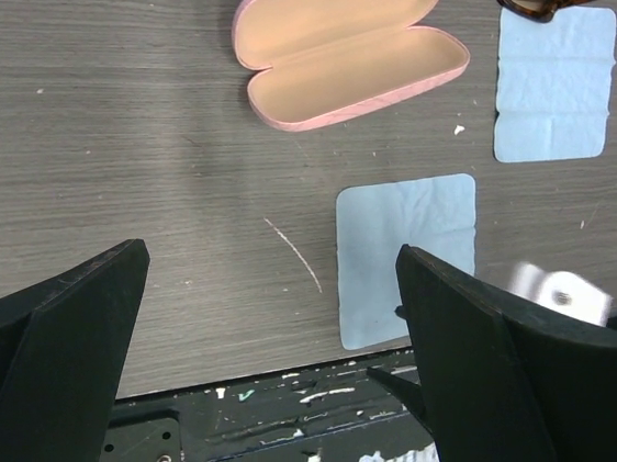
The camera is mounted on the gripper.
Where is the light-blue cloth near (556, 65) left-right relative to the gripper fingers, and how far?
Right: 253 mm.

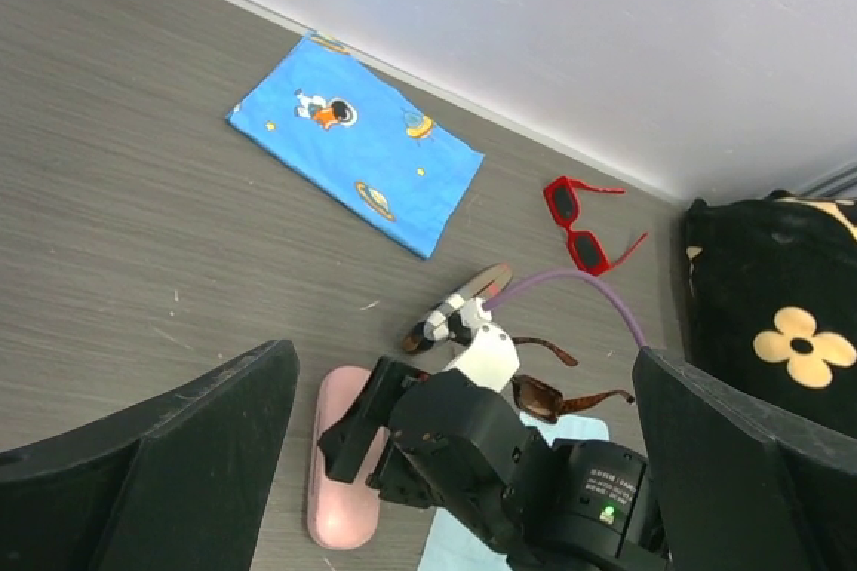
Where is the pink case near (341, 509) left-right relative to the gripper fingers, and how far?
Left: 109 mm.

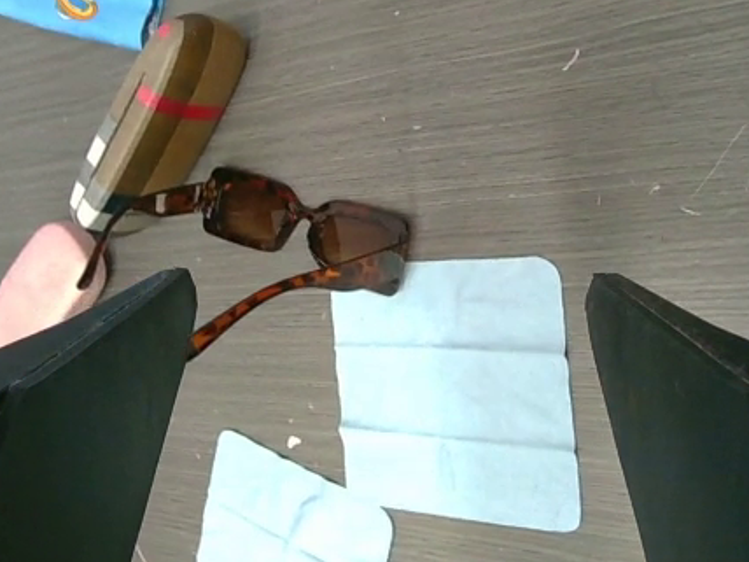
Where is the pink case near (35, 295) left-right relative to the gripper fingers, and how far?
Left: 253 mm.

